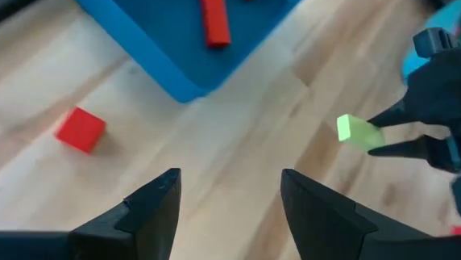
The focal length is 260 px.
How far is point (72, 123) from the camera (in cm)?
21.4
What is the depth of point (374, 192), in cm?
36.1
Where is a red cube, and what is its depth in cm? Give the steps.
Pixel: (80, 129)
Edges: (64, 121), (99, 141)
Apparent size = sqrt((99 - 64)^2 + (141 - 121)^2) = 40 px
Physical size ≈ 3.2 cm
Depth = focal length * physical size / apparent size = 260 * 3.2 / 40 = 20.8 cm
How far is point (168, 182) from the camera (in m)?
0.090
